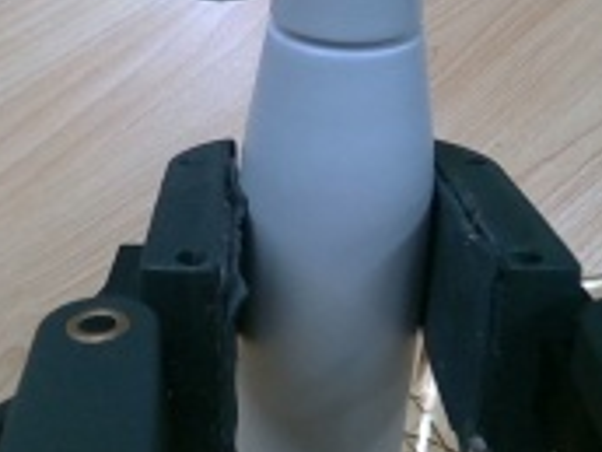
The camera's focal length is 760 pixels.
estimated depth of point (582, 439) (meters):
0.074
extra camera distance point (526, 82) compared to point (551, 306) (meters):
0.197
3D distance between point (323, 436) and point (299, 243) (meters):
0.028
camera range to point (323, 436) (meters):
0.102
depth at point (299, 243) (meters):
0.091
